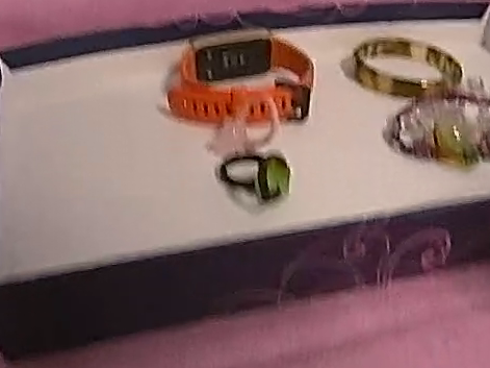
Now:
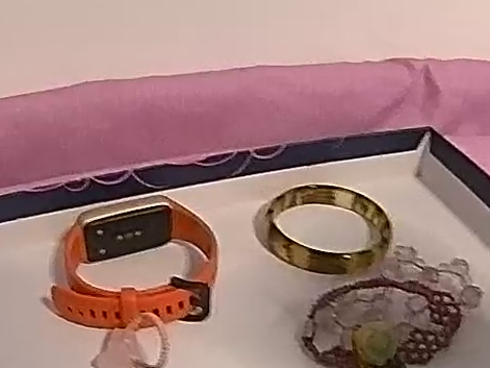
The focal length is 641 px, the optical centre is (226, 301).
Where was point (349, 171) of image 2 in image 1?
[423, 30]
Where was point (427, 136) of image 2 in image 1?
[489, 8]
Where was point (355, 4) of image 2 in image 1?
out of view
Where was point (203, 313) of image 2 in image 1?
[302, 114]
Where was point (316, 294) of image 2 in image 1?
[399, 107]
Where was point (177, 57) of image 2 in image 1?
out of view
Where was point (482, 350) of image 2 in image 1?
out of view
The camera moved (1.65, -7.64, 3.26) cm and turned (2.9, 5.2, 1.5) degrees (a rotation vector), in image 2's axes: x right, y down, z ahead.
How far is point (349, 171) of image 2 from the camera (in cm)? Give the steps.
Same point in image 1: (423, 30)
Lens distortion: too large to triangulate
Depth by eye ≈ 33.4 cm
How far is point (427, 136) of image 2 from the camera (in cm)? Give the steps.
Same point in image 1: (489, 8)
Lens distortion: too large to triangulate
Depth by eye ≈ 33.6 cm
